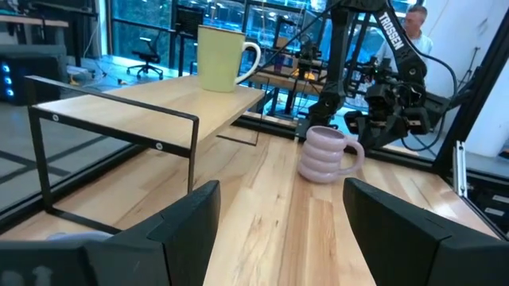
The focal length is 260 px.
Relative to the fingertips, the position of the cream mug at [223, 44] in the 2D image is higher.
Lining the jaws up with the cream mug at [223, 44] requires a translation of 7.4 centimeters left and 7.0 centimeters up.
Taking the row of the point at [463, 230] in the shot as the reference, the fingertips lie above it.
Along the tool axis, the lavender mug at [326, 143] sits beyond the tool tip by 39.2 centimeters.
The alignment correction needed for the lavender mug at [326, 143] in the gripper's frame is 12.7 centimeters right and 11.7 centimeters down.
